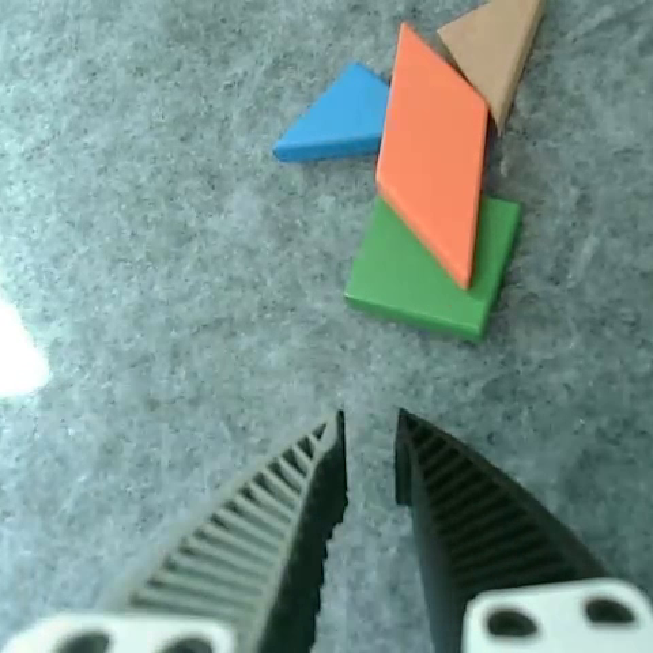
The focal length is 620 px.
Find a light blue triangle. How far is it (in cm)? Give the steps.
Position in the image: (333, 120)
Edges: (313, 160), (387, 82)
Size in pixels = √((387 − 313)² + (160 − 82)²) = 108 px
Actual size ≈ 2.6 cm
Depth = focal length × actual size / size in pixels = 620 × 2.6 / 108 = 14.9 cm
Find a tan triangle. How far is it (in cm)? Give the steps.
Position in the image: (497, 41)
Edges: (438, 36), (524, 66)
Size in pixels = √((524 − 438)² + (66 − 36)²) = 91 px
Actual size ≈ 2.3 cm
Depth = focal length × actual size / size in pixels = 620 × 2.3 / 91 = 15.7 cm
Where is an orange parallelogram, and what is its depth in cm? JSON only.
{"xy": [433, 150], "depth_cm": 14.5}
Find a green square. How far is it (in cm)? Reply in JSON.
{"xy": [408, 293], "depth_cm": 13.9}
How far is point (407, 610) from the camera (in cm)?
13.4
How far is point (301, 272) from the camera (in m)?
0.145
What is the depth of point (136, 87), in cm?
16.1
